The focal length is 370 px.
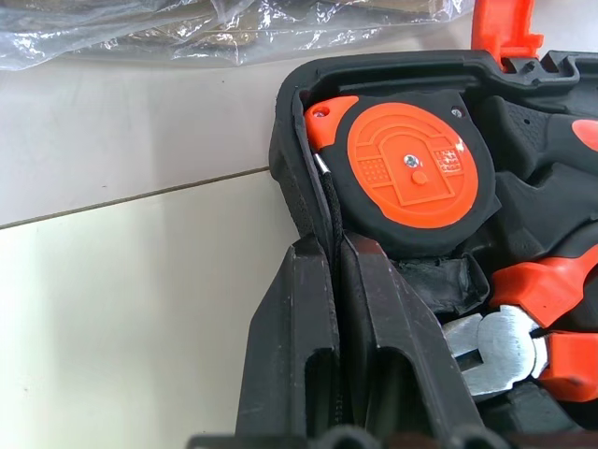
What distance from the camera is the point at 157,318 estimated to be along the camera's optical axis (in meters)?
0.108

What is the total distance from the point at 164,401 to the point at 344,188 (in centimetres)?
7.6

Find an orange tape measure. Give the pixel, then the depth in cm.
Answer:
[412,173], 10.5 cm

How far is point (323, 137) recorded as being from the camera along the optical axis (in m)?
0.104

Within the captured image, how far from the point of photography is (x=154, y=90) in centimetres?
13.7

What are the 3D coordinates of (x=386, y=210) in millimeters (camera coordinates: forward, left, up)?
(99, -24, 5)

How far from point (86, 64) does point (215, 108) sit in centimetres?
4.9

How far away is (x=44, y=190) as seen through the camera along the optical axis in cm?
11.6

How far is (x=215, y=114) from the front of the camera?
0.459 ft

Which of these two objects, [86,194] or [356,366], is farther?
[86,194]

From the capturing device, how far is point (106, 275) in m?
0.110

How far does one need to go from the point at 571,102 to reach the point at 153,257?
0.542 feet

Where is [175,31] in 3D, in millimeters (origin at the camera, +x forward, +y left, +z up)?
(141, 48, 76)

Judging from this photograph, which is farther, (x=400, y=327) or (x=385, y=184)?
(x=385, y=184)

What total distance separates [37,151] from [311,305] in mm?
112

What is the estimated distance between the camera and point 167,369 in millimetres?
103

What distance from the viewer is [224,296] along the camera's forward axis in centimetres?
11.3

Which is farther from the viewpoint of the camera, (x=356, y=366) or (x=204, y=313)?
(x=204, y=313)
